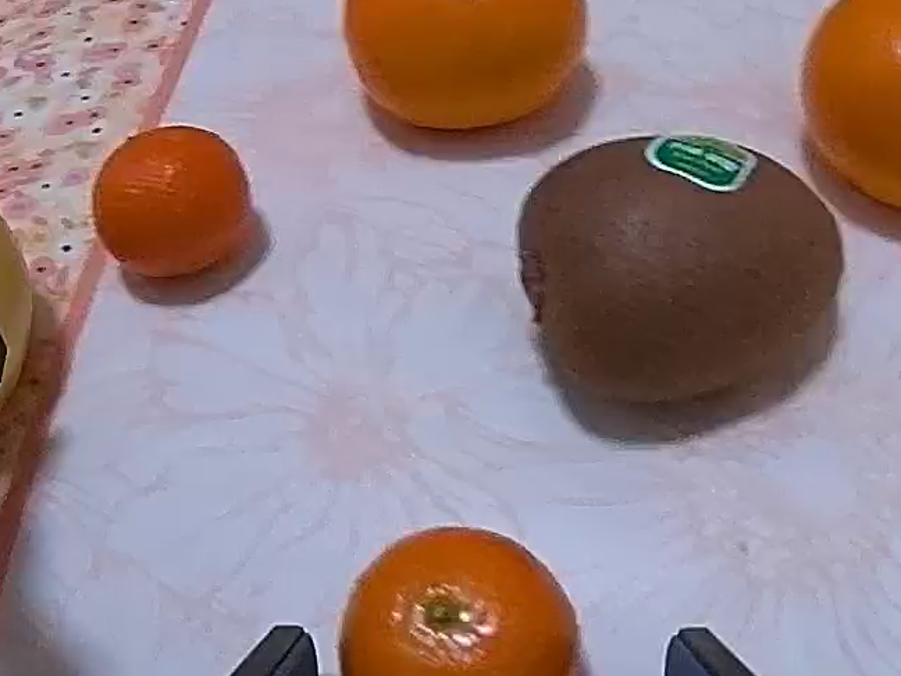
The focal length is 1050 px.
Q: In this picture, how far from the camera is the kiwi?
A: 177 mm
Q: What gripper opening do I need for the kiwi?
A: 60 mm
